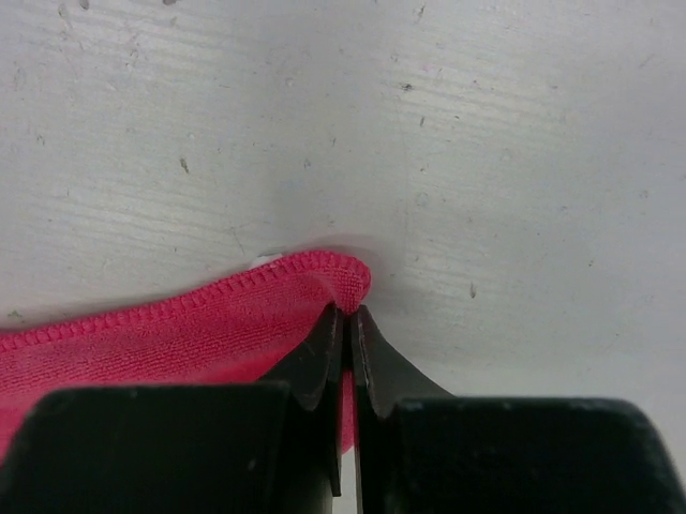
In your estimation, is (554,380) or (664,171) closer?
(664,171)

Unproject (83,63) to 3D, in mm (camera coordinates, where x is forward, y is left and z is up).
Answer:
(121, 78, 58)

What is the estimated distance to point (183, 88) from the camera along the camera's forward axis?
0.407 ft

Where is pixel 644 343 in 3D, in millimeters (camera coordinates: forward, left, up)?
(162, -114, -31)

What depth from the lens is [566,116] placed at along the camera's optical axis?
0.129m

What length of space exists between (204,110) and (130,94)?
0.022 meters

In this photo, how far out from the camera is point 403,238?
143 mm

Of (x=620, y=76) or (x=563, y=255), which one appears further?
(x=563, y=255)

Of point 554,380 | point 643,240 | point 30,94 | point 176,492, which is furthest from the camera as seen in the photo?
point 554,380

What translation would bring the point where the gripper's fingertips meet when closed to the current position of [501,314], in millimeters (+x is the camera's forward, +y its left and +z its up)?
(6, -57, -1)

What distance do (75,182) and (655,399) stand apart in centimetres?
23.3

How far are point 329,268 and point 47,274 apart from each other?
0.100m

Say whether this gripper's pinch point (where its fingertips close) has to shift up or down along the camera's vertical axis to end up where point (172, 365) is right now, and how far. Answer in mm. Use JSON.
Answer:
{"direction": "down", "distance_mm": 20}

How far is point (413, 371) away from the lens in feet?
0.291

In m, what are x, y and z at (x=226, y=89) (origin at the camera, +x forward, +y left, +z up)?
(0.124, 0.037, 0.052)

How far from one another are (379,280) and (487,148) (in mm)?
56

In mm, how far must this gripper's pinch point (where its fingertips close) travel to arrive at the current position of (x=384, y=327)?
17

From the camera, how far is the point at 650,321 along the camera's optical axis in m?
0.158

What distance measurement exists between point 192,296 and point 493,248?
10.7 cm

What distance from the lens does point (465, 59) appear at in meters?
0.122

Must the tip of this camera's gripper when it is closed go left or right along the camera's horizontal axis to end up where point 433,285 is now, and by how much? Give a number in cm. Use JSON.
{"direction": "right", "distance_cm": 3.1}

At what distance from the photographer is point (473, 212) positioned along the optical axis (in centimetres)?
14.0

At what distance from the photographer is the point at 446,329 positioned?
0.158 m

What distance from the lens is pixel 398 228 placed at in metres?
0.142

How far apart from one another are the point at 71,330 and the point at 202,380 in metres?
0.050

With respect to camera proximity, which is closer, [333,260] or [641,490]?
[641,490]

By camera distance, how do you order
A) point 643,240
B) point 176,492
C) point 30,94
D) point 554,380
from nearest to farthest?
point 176,492 < point 30,94 < point 643,240 < point 554,380
